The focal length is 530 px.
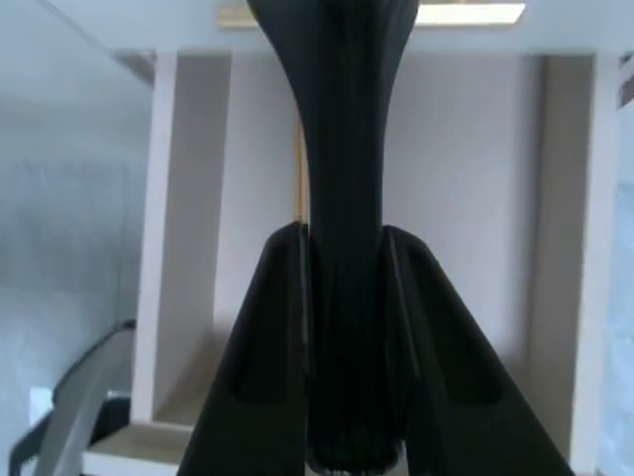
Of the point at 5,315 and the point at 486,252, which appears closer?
the point at 486,252

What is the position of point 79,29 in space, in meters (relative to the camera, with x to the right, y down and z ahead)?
(-0.141, -0.123, 0.311)

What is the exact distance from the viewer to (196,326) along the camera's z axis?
47.8cm

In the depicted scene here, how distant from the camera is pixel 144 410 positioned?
0.406 meters

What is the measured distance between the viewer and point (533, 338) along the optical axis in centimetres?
46.1

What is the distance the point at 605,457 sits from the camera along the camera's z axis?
2.709 ft

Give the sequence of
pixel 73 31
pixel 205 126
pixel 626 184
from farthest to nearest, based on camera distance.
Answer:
pixel 626 184 > pixel 205 126 > pixel 73 31

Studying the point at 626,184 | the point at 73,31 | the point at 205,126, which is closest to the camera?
the point at 73,31

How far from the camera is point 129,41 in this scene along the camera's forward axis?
0.328 m

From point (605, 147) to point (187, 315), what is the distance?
0.345m

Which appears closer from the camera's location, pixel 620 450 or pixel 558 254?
pixel 558 254

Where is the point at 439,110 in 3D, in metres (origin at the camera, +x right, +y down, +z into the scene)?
(0.111, -0.116, 0.488)

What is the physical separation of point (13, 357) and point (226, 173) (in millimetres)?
752

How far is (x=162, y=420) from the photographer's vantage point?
0.415m

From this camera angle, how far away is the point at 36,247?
3.134 feet

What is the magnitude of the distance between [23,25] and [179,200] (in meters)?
0.157

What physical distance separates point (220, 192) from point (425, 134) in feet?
0.655

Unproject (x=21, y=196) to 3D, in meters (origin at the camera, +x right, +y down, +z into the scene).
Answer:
(-0.542, -0.077, 0.949)

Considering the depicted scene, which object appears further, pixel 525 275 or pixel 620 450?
pixel 620 450

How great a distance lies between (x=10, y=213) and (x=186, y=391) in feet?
2.266

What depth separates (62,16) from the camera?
295 millimetres

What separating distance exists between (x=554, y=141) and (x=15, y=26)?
1.312 ft

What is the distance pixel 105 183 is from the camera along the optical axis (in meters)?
0.914
